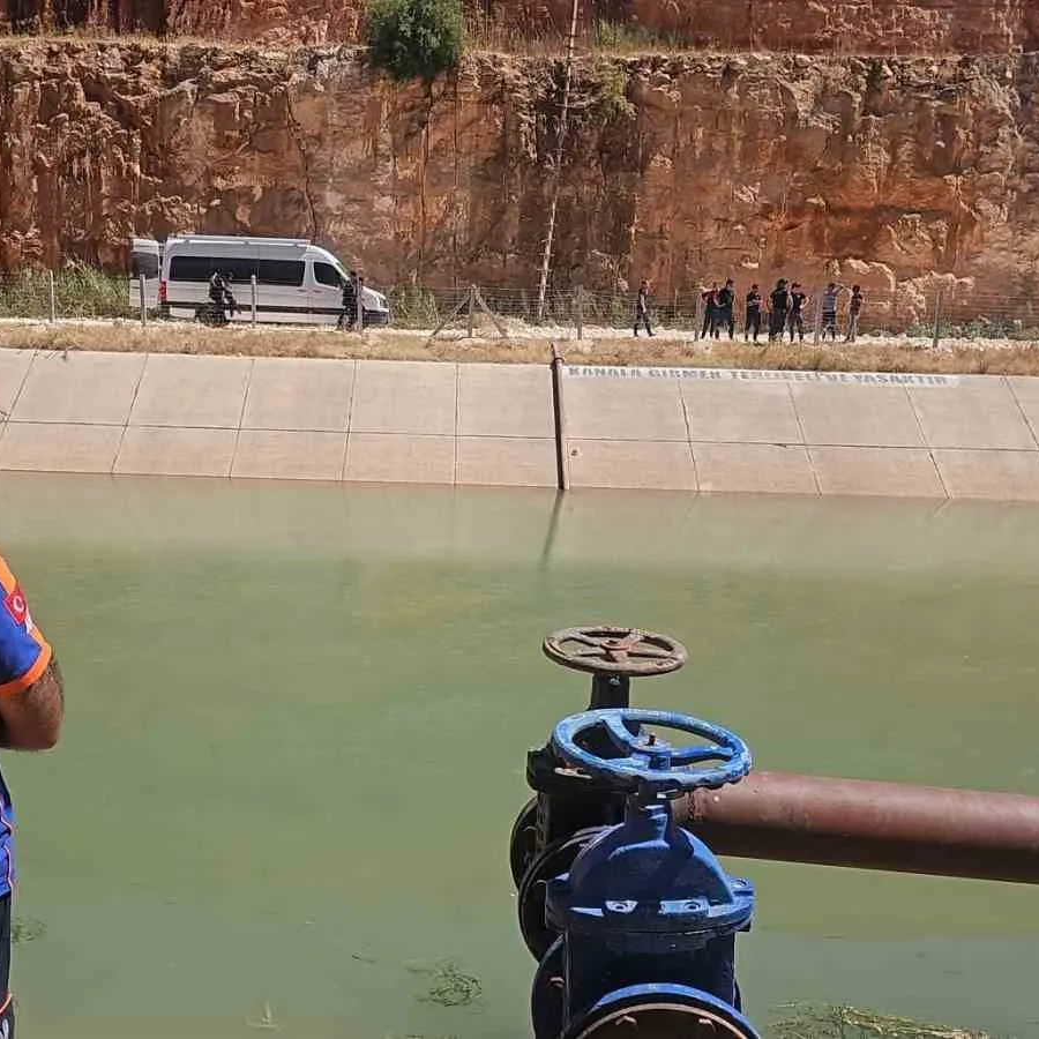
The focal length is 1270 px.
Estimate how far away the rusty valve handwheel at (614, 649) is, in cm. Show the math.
Edge pixels: (541, 646), (687, 656)
Actual size ~ 39.4 cm
Size in the image = sqrt((687 - 541)**2 + (656 - 646)**2) = 146 px
Depth = focal length * actual size / size in the image = 1270 * 39.4 / 146 = 342.7 cm
